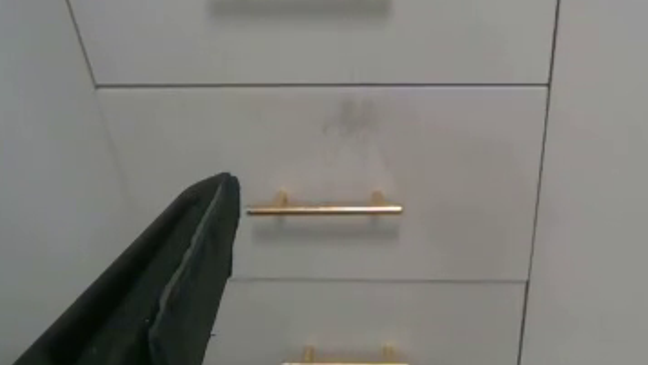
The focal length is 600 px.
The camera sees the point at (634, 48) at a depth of 48.4 cm.
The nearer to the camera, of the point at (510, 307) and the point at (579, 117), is the point at (579, 117).
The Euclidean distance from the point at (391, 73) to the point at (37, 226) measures 42.0 cm.
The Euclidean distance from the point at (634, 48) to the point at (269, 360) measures 56.5 cm.
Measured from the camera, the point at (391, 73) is 53.3 cm away.
